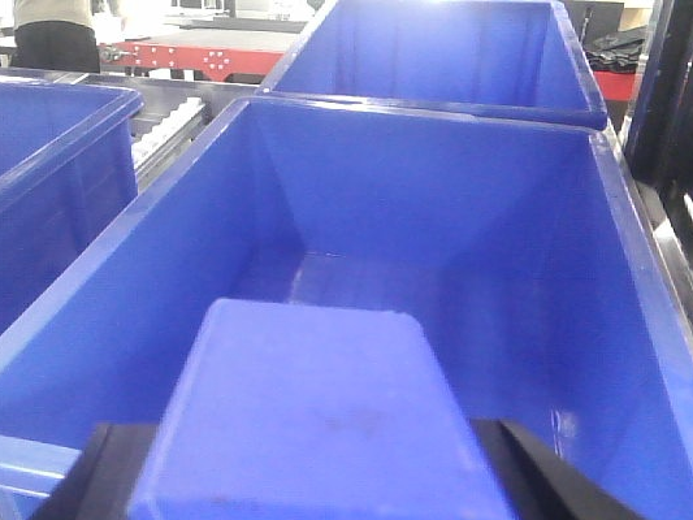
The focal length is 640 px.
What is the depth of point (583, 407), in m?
0.458
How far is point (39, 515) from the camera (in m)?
0.082
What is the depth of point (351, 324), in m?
0.106
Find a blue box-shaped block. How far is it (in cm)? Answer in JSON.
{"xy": [479, 57], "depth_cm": 104.0}
